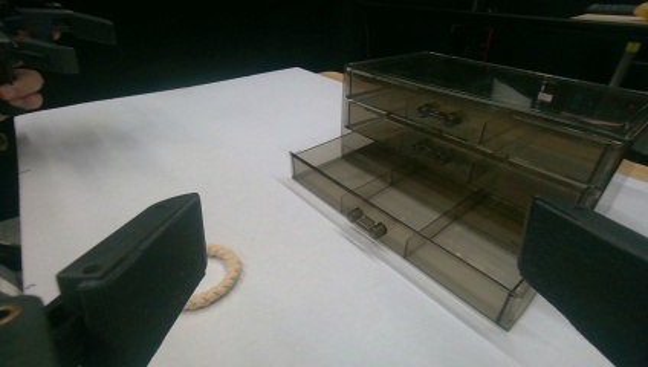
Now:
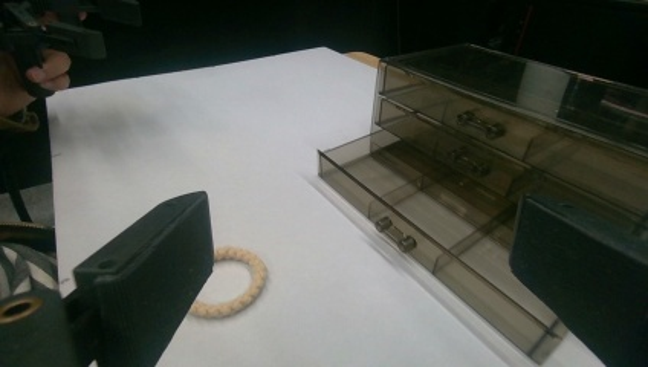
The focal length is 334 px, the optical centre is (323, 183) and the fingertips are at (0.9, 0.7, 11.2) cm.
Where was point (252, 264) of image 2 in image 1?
[226, 258]
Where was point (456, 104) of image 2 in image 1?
[416, 99]
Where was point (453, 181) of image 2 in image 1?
[421, 175]
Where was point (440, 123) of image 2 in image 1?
[404, 118]
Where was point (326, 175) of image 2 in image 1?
[299, 176]
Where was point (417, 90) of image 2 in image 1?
[382, 91]
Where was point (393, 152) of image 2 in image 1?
[364, 154]
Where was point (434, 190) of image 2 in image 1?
[404, 184]
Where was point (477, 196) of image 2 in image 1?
[443, 185]
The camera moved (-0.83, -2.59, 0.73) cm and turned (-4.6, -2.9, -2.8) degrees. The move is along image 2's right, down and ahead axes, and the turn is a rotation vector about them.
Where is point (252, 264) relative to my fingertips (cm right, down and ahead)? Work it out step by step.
Match in image 1: (226, 258)
Lens distortion: small
Corrected for the turn = (226, 258) rotated by (4.6, 2.9, 2.8) degrees = (243, 225)
Shift in y = 225 - 264 = -39 px
Pixels from centre = 225 - 183 = 42 px
Depth = (focal length * move down - pixels from centre * move ahead) / shift = (334 * (-2.59) - 42 * 0.73) / (-39) = (-865.06 - 30.66) / (-39) = -895.72 / (-39) = 23.0 cm
Right of the camera = (x - centre x) * depth / focal length = (252 - 323) * 23.0 / 334 = -4.9 cm
Down from the camera = (y - centre y) * depth / focal length = (264 - 183) * 23.0 / 334 = 5.6 cm
Offset = (right, down, depth) - fingertips = (-4.9, 5.6, 23.0) - (0.9, 0.7, 11.2) = (-5.8, 4.9, 11.8) cm
Between the fingers? no
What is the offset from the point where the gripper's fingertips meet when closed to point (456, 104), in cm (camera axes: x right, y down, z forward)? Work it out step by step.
Match in image 1: (416, 99)
Lens distortion: small
Corrected for the turn = (416, 99) rotated by (4.6, 2.9, 2.8) degrees = (442, 74)
Shift in y = 74 - 104 = -30 px
Pixels from centre = 74 - 183 = -109 px
Depth = (focal length * move down - pixels from centre * move ahead) / shift = (334 * (-2.59) - (-109) * 0.73) / (-30) = (-865.06 - (-79.57)) / (-30) = -785.49 / (-30) = 26.2 cm
Right of the camera = (x - centre x) * depth / focal length = (456 - 323) * 26.2 / 334 = 10.4 cm
Down from the camera = (y - centre y) * depth / focal length = (104 - 183) * 26.2 / 334 = -6.2 cm
Offset = (right, down, depth) - fingertips = (10.4, -6.2, 26.2) - (0.9, 0.7, 11.2) = (9.5, -6.9, 15.0) cm
Between the fingers? no
